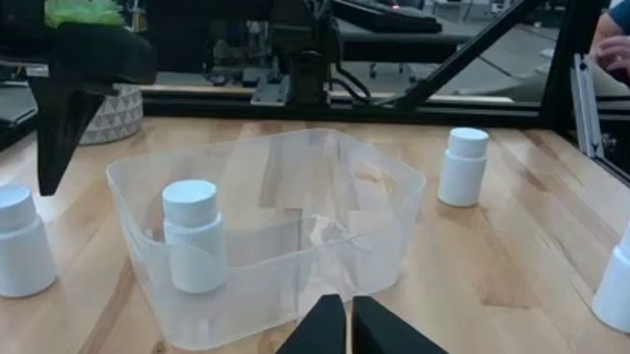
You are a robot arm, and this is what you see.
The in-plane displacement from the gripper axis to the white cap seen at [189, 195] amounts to 85mm left and 31mm down.
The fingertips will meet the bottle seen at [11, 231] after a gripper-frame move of 207mm left, 56mm down and 211mm forward.
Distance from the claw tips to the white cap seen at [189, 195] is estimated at 229mm.
